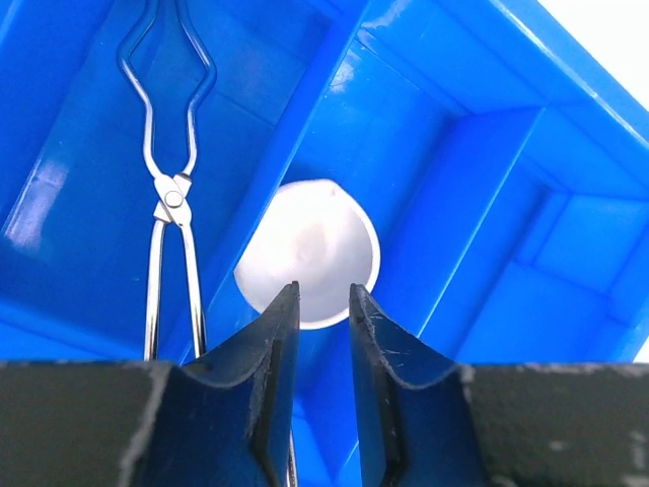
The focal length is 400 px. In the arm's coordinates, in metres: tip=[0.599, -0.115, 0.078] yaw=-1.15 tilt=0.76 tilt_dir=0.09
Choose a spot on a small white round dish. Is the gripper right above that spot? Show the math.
Small white round dish: pixel (315, 245)
Where the gripper would land: (297, 269)
Offset right in the image ≈ 0.008 m
Offset up in the image ≈ 0.012 m
Image right, in the arm's axes = (cos(yaw), sin(yaw)) = (cos(-1.15), sin(-1.15)) = (0.408, -0.913)
Image up, in the arm's axes = (-sin(yaw), cos(yaw)) = (0.913, 0.408)
Move = offset right × image right + offset up × image up = 0.008 × (0.408, -0.913) + 0.012 × (0.913, 0.408) = (0.014, -0.002) m
Target = tip + move = (0.599, -0.115) + (0.014, -0.002) = (0.613, -0.117) m
Length of the move = √(0.014² + (-0.002)²) = 0.014 m
Lined up (within 0.02 m)? 0.014 < 0.02, so yes
